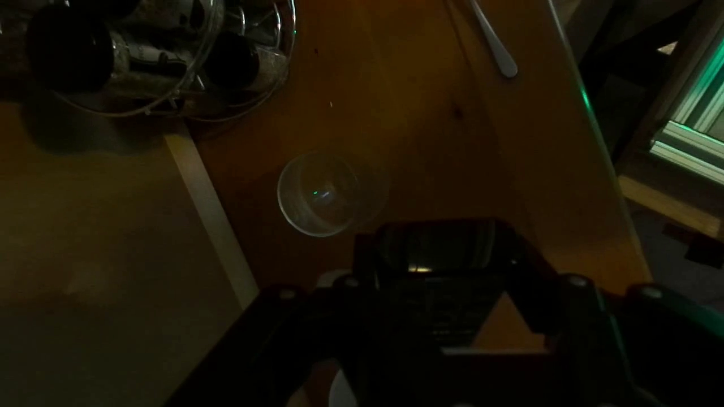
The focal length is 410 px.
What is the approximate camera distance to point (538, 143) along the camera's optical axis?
0.390 metres

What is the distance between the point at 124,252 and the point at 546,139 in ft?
1.266

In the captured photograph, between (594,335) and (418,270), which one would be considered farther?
(418,270)

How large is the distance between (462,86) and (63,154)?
0.347 metres

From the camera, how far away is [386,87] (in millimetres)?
417

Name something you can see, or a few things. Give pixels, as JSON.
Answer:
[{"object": "clear round glass", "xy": [320, 194]}]

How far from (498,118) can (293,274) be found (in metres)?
0.278

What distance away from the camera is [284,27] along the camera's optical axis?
421mm

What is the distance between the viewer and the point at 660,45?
747mm

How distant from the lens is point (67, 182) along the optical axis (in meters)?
0.322

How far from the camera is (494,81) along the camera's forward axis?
1.281 ft

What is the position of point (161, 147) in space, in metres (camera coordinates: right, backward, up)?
(-0.208, -0.426, 0.060)

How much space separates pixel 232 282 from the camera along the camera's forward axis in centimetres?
45.9

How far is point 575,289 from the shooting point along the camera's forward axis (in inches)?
4.72

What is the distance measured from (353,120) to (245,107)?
0.117m

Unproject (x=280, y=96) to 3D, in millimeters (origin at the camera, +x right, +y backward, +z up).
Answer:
(-90, -447, 118)

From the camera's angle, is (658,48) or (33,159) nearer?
(33,159)
